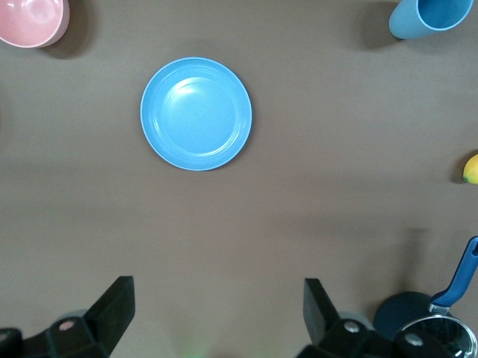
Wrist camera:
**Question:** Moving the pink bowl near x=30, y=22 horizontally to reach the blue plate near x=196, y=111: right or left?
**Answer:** Right.

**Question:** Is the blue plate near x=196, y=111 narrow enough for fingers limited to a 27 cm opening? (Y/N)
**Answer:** Y.

